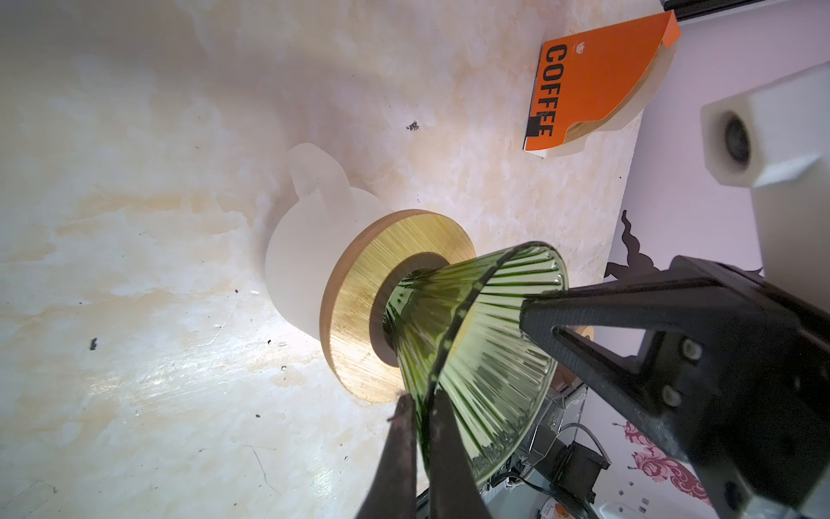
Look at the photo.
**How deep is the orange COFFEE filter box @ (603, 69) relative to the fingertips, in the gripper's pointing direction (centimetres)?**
26.3

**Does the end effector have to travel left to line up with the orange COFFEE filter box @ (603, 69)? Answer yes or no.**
no

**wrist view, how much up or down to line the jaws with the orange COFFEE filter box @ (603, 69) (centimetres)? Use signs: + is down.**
-10.6

